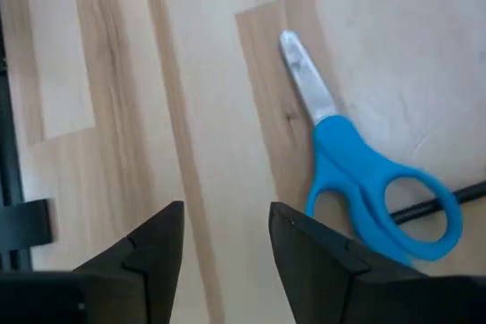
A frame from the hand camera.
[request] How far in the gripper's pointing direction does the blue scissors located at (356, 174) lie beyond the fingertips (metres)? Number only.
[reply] 0.015
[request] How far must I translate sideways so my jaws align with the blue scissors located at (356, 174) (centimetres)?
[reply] right: 5.4
